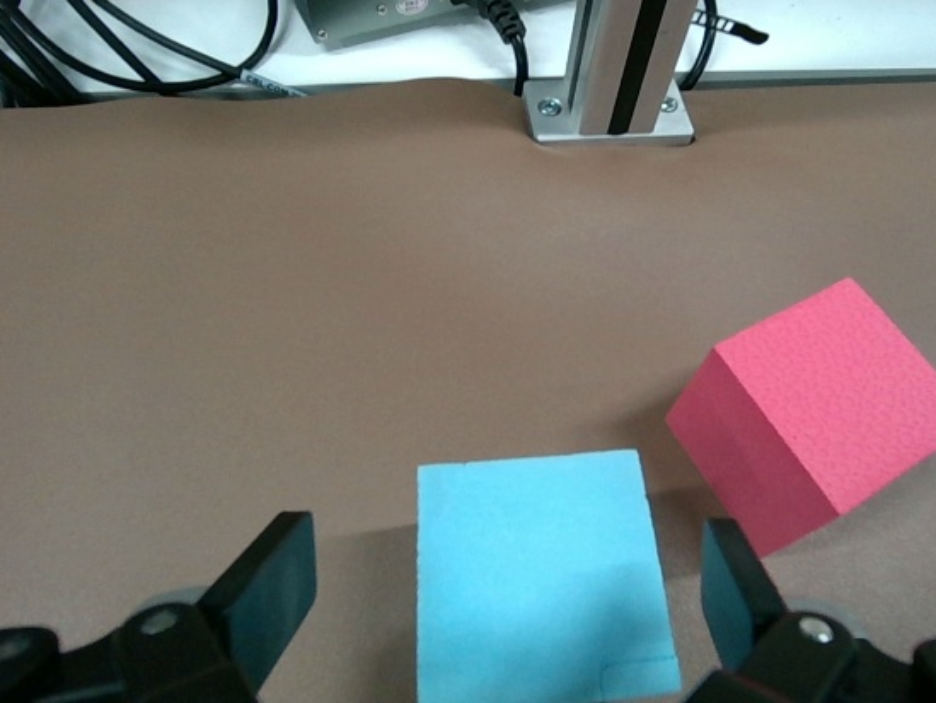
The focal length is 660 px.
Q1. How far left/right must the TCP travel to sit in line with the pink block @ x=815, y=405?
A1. 8.9 cm right

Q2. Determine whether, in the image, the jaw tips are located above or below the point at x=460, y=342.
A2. below

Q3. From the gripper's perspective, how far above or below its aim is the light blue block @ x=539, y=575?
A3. 0.6 cm down

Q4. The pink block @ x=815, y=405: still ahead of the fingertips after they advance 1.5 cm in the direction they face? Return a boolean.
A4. true

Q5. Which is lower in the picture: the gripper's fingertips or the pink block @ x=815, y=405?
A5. the gripper's fingertips

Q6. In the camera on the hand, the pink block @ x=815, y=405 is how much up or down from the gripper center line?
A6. 2.8 cm up

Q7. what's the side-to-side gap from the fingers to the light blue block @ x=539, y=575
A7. 0.8 cm right

